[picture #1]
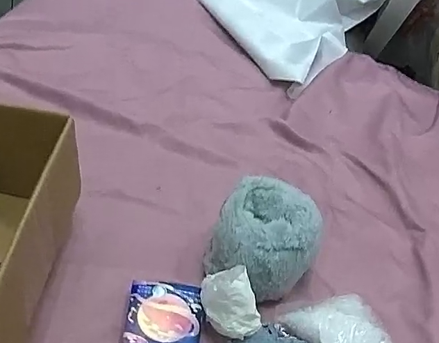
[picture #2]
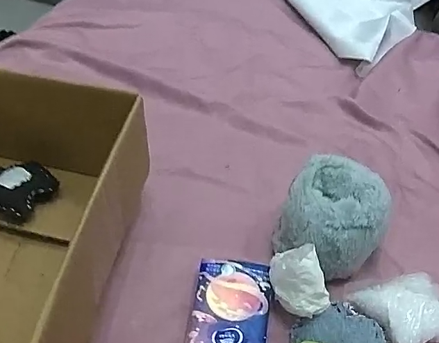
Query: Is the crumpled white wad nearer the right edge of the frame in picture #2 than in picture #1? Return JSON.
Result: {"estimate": "yes"}
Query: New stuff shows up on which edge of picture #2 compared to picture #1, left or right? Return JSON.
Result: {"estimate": "left"}
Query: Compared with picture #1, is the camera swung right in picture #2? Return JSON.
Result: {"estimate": "no"}
